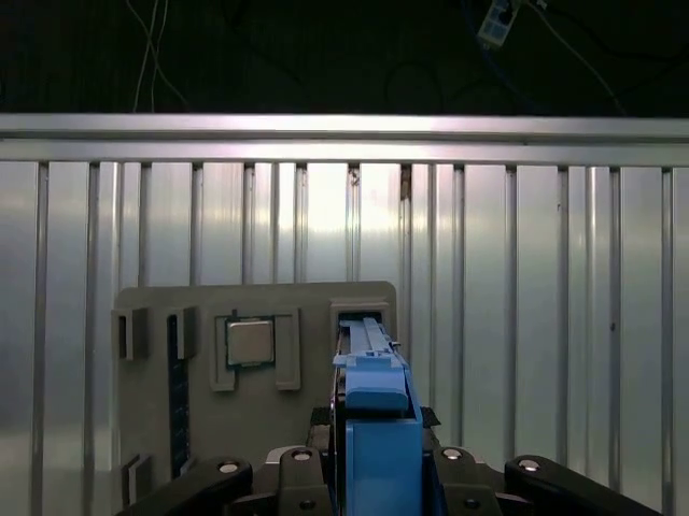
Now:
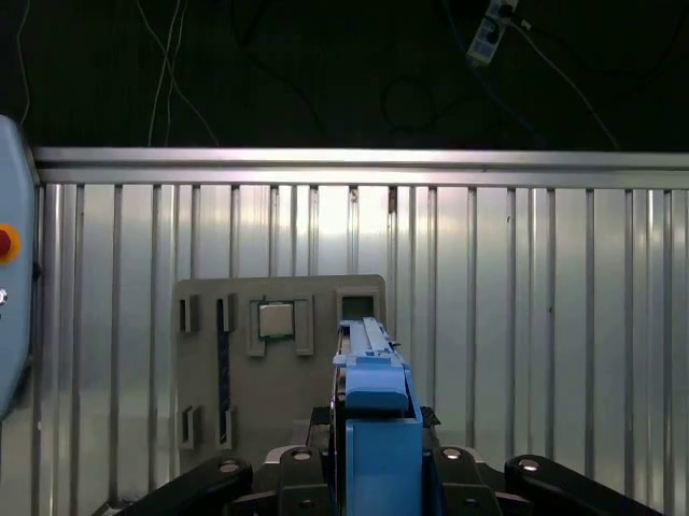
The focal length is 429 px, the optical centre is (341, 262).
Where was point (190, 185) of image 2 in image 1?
[137, 163]
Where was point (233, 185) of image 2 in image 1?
[194, 163]
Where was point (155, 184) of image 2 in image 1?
[92, 161]
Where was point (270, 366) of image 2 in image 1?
[243, 404]
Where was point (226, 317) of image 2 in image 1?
[181, 339]
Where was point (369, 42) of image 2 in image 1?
[370, 23]
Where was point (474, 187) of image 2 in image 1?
[513, 165]
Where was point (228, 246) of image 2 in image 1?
[189, 247]
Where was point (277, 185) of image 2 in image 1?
[252, 163]
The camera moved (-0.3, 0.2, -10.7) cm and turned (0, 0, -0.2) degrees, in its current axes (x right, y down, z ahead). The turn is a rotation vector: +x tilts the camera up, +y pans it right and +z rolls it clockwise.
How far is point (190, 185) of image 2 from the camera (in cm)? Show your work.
Same point in image 1: (137, 163)
Lens distortion: small
With the camera's turn undone = (137, 163) rotated by (0, 0, 0.2) degrees = (137, 162)
Parallax in x = 137 - 190 = -53 px
Pixels from centre = 137 - 341 = -204 px
Depth = (focal length * move right - pixels from centre * move ahead) / parallax = (429 * (-0.3) - (-204) * (-10.7)) / (-53) = (-128.7 - 2182.8) / (-53) = -2311.5 / (-53) = 43.6 cm
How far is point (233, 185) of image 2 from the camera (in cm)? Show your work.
Same point in image 1: (194, 163)
Lens distortion: small
With the camera's turn undone = (194, 163) rotated by (0, 0, 0.2) degrees = (194, 162)
Parallax in x = 194 - 233 = -39 px
Pixels from centre = 194 - 341 = -147 px
Depth = (focal length * move right - pixels from centre * move ahead) / parallax = (429 * (-0.3) - (-147) * (-10.7)) / (-39) = (-128.7 - 1572.9) / (-39) = -1701.6 / (-39) = 43.6 cm
